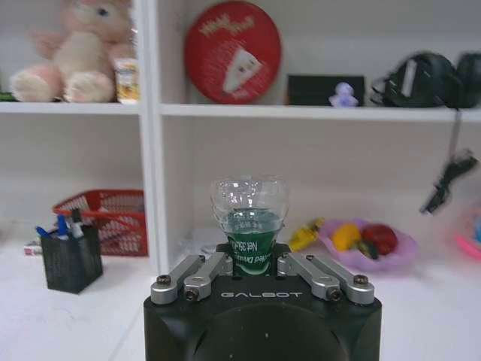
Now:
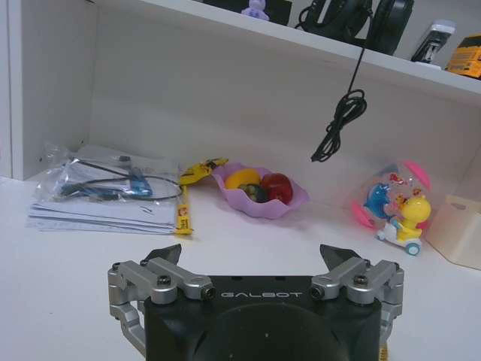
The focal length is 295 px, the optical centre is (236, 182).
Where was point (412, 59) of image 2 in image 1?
out of view
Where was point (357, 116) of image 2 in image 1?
[465, 170]
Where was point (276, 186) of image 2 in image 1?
[380, 236]
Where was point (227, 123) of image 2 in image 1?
[316, 185]
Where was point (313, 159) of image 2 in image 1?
[423, 212]
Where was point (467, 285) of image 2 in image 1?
out of view
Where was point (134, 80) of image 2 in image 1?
[228, 164]
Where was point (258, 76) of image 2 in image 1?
[338, 138]
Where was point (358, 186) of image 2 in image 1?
[456, 219]
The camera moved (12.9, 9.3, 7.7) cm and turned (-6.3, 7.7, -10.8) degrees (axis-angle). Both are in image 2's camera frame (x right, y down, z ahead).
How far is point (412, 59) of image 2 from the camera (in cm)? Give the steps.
Same point in image 1: out of view, so can't triangulate
Estimated depth ≈ 54.6 cm
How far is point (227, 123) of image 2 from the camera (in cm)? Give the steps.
Same point in image 1: (316, 185)
Lens distortion: small
Without the rotation = (316, 185) rotated by (6.3, -7.7, 10.8) degrees = (276, 164)
Disparity in x = 276 - 227 = 49 px
Pixels from centre = 276 - 236 = 40 px
Depth = (focal length × move right - pixels from centre × move ahead) / disparity = (295 × 12.9 - 40 × 7.7) / 49 = (3805.5 - 308) / 49 = 3497.5 / 49 = 71.4 cm
